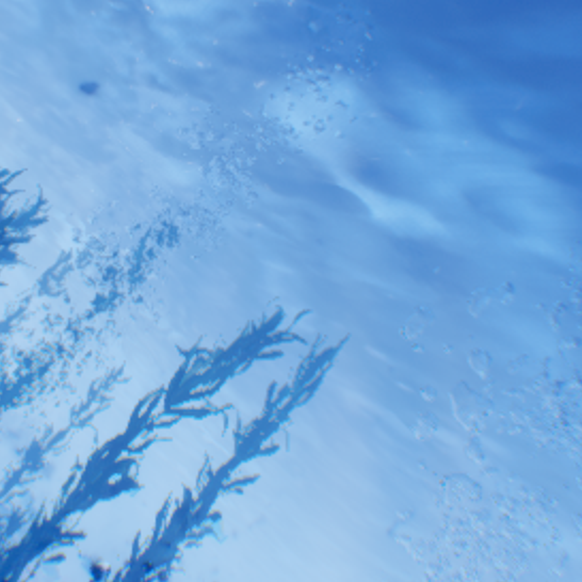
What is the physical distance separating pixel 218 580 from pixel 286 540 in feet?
127

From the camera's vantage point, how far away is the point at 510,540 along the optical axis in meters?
23.3

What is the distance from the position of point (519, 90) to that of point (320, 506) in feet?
86.4

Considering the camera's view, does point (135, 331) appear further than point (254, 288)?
Yes

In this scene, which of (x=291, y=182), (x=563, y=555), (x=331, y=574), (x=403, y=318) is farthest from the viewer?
(x=331, y=574)

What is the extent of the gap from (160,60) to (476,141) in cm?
827

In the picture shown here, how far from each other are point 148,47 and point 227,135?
3.05m

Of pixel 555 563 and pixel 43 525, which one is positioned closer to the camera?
pixel 43 525

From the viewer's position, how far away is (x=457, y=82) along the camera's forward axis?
463 inches

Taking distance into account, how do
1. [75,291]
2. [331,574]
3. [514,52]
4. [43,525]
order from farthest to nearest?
[331,574] > [75,291] > [514,52] > [43,525]

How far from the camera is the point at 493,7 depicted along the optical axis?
33.9 feet

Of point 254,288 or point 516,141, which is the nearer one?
point 516,141

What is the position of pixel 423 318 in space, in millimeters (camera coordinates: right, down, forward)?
(2999, 501, 17651)

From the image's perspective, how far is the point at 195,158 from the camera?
1900 centimetres

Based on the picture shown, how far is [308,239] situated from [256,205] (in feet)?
5.56

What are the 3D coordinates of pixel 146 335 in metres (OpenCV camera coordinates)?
(-7.42, 2.13, 34.48)

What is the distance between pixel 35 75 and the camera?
21814mm

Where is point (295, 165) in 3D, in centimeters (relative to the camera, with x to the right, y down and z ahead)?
(4, -305, 1626)

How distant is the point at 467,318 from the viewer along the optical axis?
16.5 metres

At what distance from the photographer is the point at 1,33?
21163 mm

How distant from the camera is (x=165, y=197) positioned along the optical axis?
2199cm

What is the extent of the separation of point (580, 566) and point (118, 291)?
16.0 metres

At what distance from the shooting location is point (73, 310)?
41401 millimetres
